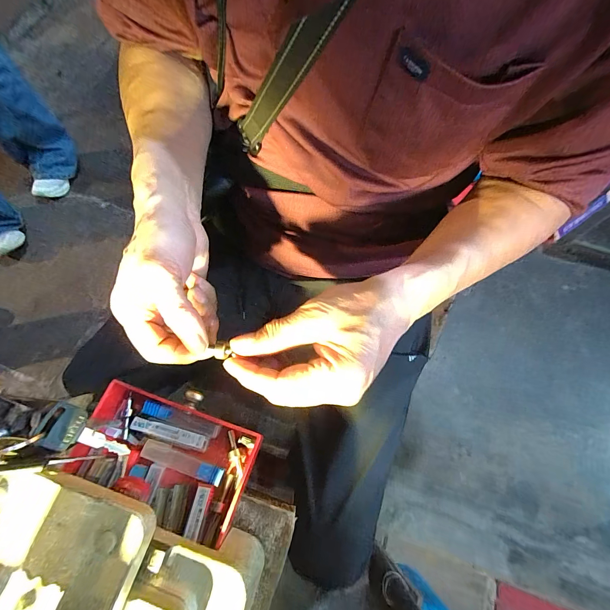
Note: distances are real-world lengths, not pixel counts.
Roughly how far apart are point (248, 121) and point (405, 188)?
6.44 inches

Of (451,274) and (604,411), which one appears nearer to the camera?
(451,274)

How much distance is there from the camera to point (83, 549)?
0.552 feet

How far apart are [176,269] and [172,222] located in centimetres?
4.2

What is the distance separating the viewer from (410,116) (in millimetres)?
212

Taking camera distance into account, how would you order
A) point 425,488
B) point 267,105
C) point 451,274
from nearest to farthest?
1. point 451,274
2. point 267,105
3. point 425,488

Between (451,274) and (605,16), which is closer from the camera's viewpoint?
(605,16)

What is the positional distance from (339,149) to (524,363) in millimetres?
944

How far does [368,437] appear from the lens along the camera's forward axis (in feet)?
1.139

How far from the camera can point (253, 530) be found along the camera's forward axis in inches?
10.33

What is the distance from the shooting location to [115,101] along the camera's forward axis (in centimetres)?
150.7

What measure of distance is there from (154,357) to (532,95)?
313mm

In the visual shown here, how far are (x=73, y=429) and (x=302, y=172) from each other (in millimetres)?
271

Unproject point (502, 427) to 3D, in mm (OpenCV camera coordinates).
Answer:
(542, 336, 847)

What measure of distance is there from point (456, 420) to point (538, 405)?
239 millimetres

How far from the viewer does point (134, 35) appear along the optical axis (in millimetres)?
290

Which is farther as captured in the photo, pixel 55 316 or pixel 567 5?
pixel 55 316

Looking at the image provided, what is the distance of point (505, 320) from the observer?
0.988 metres

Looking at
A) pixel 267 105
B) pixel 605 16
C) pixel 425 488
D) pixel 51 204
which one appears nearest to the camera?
pixel 605 16

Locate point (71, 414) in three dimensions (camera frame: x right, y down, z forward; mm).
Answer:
(-151, 71, 200)

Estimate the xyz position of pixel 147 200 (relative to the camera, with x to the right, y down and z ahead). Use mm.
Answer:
(-123, -82, 241)

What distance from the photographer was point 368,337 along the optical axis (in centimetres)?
19.9

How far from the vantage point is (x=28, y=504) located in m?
0.177
